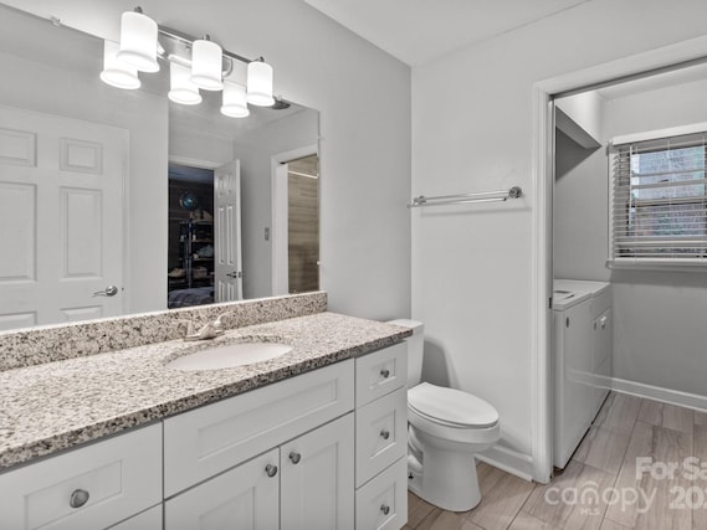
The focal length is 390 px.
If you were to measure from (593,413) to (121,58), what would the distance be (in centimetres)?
310

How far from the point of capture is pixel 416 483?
1897 mm

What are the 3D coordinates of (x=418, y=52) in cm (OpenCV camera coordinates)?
(38, -123, 222)

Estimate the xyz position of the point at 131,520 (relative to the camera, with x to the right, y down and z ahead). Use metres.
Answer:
(-0.45, 0.52, 0.80)

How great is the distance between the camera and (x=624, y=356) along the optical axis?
301 cm

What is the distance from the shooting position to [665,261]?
2761mm

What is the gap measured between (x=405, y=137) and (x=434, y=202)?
463mm

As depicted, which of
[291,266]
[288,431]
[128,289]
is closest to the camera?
[288,431]

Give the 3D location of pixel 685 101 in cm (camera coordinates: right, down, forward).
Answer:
(241, -119, 272)

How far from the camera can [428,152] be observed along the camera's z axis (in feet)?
7.65

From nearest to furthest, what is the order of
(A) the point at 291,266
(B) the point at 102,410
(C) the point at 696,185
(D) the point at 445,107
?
(B) the point at 102,410 → (A) the point at 291,266 → (D) the point at 445,107 → (C) the point at 696,185

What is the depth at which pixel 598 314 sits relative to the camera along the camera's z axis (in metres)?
2.59

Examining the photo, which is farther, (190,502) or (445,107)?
(445,107)

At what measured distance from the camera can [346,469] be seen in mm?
1257

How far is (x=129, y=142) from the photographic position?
4.37 ft

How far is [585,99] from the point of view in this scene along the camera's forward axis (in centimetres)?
269

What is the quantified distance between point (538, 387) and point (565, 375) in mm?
203

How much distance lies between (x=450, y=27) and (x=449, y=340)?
170cm

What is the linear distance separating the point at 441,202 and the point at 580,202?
5.78ft

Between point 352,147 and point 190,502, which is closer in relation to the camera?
point 190,502

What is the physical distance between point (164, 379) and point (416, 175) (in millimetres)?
1858

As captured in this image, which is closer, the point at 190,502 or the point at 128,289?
the point at 190,502

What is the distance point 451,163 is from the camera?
222 cm
